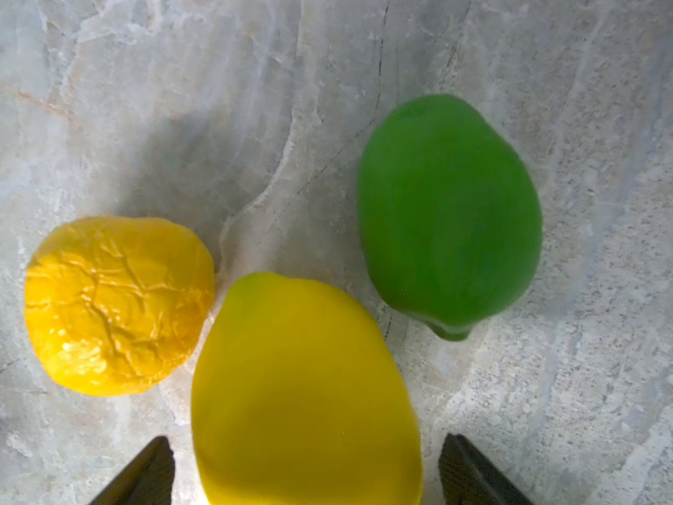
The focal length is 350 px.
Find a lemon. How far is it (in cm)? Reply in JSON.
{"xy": [119, 276], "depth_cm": 9.7}
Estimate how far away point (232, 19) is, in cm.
13.7
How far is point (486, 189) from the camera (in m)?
0.08
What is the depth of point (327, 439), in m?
0.08
